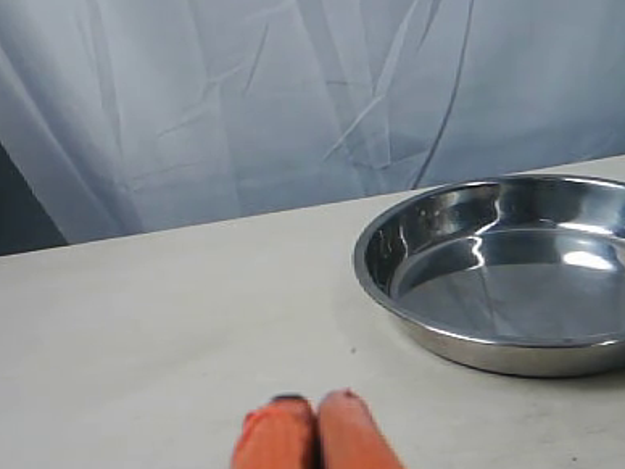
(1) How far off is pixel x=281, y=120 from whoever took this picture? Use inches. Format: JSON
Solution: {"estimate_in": 30.8}
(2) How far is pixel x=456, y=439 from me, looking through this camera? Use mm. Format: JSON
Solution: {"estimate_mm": 424}
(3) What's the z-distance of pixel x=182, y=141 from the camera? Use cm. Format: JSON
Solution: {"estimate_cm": 78.5}
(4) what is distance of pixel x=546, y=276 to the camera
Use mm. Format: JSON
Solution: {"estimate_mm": 571}
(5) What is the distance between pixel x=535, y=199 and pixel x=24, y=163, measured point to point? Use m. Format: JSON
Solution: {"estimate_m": 0.500}
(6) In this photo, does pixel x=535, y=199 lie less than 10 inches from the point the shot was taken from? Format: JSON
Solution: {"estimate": false}
